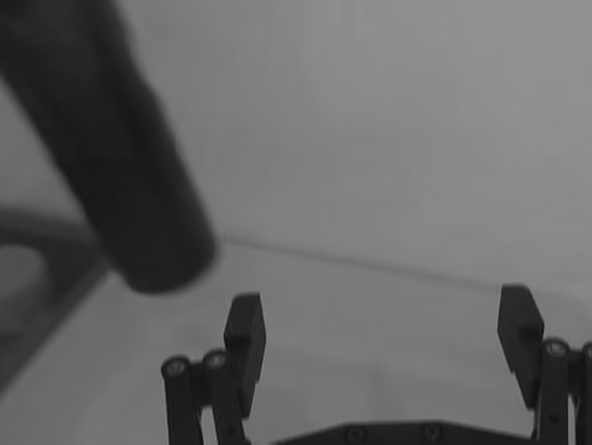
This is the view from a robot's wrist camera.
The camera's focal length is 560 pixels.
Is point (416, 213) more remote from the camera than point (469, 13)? yes
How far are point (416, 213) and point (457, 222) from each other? approximately 2.7 cm
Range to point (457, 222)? approximately 35.4 cm
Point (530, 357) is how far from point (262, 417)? approximately 27.1 cm
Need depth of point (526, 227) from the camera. approximately 33.8 cm
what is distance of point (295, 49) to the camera approximately 31.7 cm
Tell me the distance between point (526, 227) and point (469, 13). approximately 14.1 cm
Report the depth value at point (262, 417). approximately 38.5 cm
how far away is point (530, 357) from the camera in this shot approximately 14.5 cm
